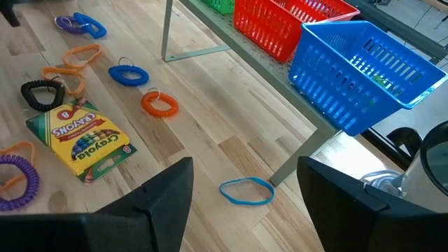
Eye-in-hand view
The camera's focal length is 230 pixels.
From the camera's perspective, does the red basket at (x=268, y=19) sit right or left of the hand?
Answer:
Right.
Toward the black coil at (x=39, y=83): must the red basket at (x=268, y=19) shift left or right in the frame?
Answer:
Left.
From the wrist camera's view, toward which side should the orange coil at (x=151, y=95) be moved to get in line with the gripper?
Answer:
Right.
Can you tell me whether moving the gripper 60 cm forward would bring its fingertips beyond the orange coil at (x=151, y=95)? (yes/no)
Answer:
Yes.
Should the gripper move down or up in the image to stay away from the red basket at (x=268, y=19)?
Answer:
Down.
